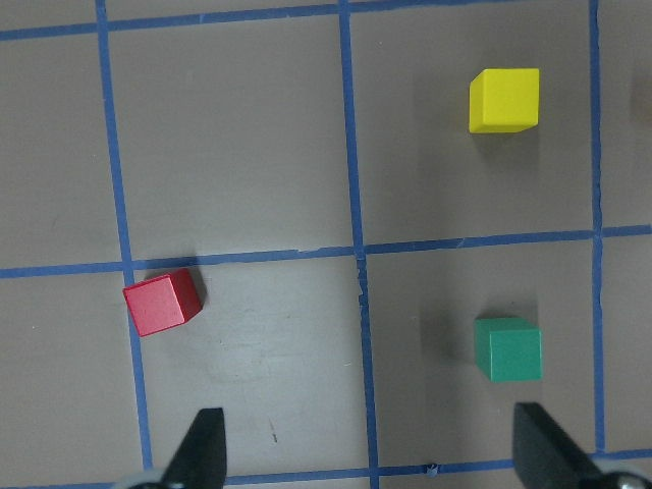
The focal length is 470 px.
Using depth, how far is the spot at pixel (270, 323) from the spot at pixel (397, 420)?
16.8 cm.
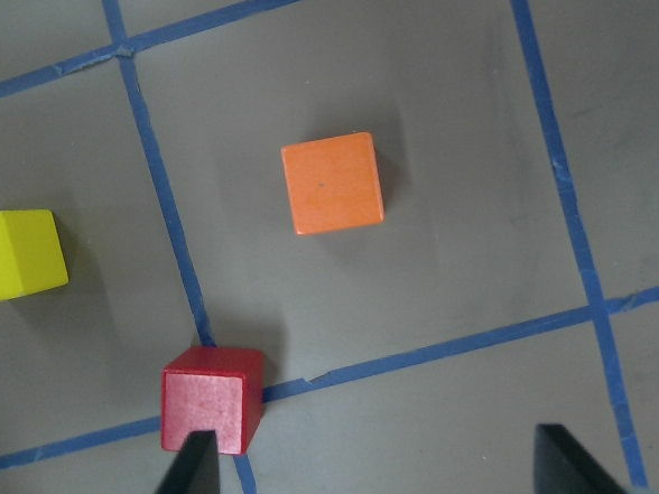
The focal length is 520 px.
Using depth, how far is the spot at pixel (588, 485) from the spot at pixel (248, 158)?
26.5 cm.
